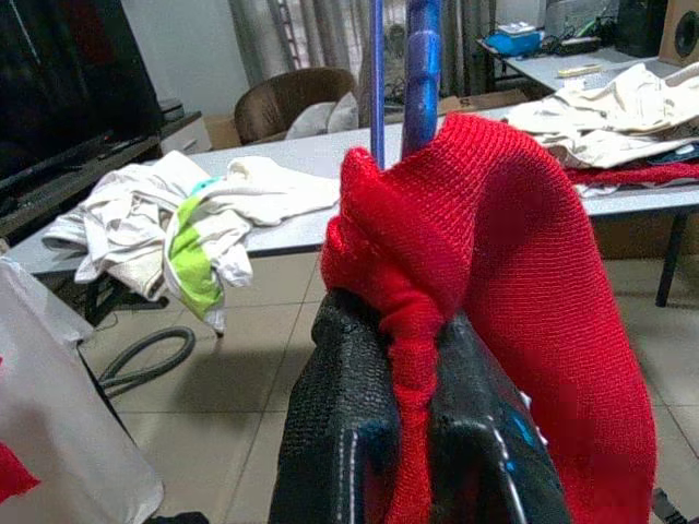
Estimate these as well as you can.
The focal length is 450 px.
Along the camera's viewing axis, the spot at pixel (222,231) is 31 inches out.
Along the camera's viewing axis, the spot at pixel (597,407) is 4 inches out.
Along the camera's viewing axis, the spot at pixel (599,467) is 4 inches out.
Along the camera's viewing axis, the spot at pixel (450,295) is 3 inches out.
